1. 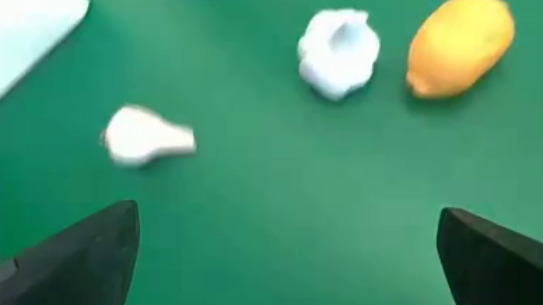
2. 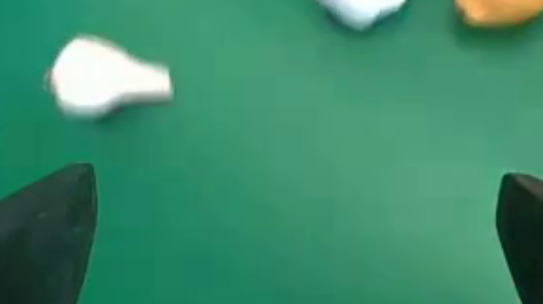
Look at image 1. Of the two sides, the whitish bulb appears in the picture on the left.
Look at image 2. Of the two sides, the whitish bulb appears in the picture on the left.
